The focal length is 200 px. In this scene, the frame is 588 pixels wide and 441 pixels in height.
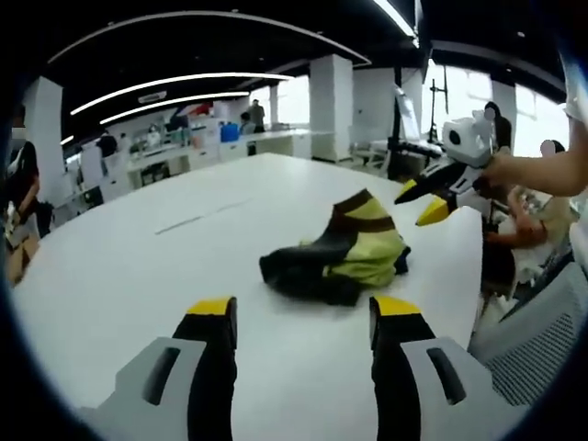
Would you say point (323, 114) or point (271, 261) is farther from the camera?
point (323, 114)

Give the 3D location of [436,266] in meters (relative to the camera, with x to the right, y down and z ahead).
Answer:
(0.227, 0.083, 0.264)

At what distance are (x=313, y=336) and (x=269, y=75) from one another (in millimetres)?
5751

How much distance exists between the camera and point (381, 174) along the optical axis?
212.8 cm

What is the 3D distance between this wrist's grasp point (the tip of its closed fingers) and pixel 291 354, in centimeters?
10.7

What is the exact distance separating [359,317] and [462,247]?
28.2 centimetres

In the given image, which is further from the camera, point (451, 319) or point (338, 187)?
point (338, 187)

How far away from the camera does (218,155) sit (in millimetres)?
2137

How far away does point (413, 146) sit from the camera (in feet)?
2.055

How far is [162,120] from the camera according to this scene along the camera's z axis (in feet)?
13.821

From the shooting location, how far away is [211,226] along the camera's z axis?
0.406 m

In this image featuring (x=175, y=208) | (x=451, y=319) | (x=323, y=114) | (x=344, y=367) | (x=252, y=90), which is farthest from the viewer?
(x=252, y=90)

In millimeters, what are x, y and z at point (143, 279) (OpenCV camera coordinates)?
(-279, 110, 245)

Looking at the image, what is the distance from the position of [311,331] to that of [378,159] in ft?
8.822

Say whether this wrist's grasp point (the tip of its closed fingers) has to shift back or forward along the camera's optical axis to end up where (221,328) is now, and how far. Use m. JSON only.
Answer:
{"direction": "back", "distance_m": 0.052}

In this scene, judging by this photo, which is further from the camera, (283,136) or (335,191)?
(283,136)

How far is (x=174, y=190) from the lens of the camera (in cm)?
64.8

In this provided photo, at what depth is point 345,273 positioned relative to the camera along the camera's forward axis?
9.11 inches

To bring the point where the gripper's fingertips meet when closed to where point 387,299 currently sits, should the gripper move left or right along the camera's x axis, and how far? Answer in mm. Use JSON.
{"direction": "right", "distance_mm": 51}

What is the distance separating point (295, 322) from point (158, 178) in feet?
15.879

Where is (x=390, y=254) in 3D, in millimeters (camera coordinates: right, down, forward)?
(112, 46, 226)

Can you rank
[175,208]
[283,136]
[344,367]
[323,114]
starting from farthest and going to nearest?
[323,114]
[283,136]
[175,208]
[344,367]

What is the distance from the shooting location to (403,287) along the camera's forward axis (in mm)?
240

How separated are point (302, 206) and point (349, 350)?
36.0 centimetres

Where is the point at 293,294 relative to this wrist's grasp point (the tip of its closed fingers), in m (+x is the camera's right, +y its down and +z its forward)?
(-0.009, 0.052, 0.120)

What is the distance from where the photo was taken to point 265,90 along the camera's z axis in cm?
514.7

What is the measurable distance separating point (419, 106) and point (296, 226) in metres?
4.327
